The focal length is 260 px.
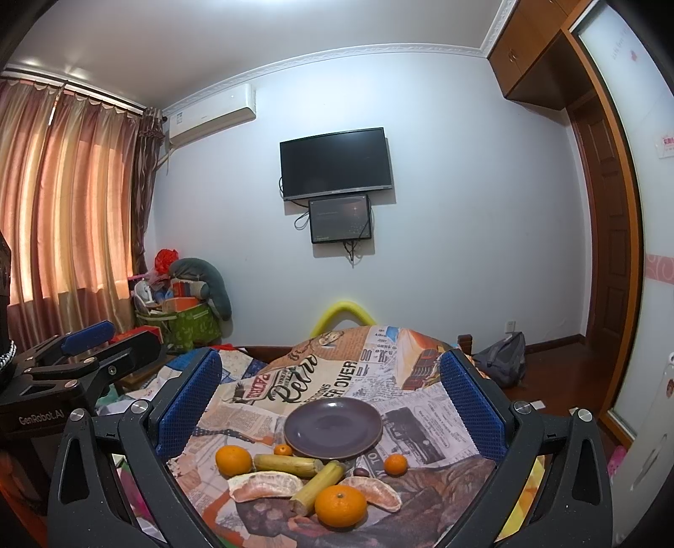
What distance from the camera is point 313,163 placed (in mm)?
1617

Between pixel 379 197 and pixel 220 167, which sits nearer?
pixel 379 197

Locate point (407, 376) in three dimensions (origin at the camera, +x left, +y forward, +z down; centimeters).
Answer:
(-21.8, 66.6, 26.9)

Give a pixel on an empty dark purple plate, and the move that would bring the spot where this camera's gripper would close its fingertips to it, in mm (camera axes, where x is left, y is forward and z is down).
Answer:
(332, 427), offset (-6, 340, 263)

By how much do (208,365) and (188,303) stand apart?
1.846 meters

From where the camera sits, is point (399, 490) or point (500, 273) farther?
point (500, 273)

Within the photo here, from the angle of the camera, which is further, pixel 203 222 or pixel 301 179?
pixel 203 222

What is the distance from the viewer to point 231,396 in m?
0.602

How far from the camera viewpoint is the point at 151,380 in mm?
921

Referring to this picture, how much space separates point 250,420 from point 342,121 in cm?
183.5

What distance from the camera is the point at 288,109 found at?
166.2cm

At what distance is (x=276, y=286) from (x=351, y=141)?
3.741 feet

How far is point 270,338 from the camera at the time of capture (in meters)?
1.917

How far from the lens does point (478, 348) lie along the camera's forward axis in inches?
65.59

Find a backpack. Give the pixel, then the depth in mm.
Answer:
(501,358), 1280 mm

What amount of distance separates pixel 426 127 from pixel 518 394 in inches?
73.93

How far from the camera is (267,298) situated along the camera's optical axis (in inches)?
73.94

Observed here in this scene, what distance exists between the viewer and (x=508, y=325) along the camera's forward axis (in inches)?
63.00

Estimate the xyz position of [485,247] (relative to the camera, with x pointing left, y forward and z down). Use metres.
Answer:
(-1.075, 1.560, -0.220)
